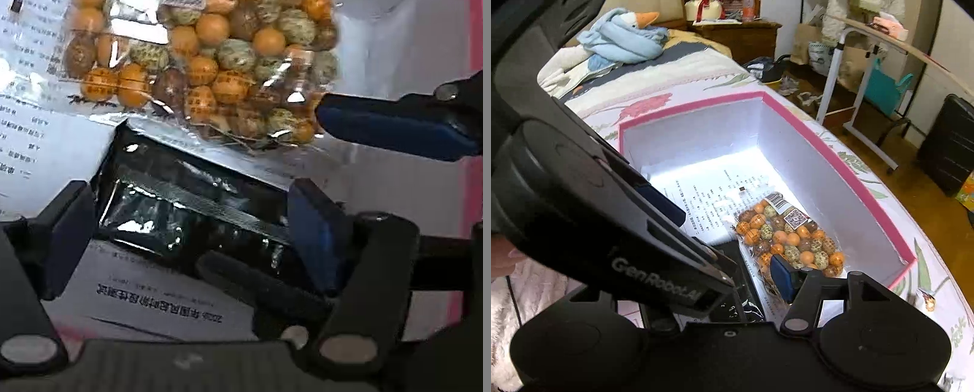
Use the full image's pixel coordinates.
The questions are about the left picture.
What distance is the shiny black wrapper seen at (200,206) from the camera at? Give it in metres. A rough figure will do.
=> Somewhere near 0.25 m.
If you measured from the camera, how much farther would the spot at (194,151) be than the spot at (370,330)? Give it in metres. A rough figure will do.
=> The spot at (194,151) is 0.19 m farther back.
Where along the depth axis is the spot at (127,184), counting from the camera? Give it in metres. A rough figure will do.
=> It's 0.24 m away.
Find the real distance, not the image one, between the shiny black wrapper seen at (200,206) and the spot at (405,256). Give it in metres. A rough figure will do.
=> roughly 0.16 m
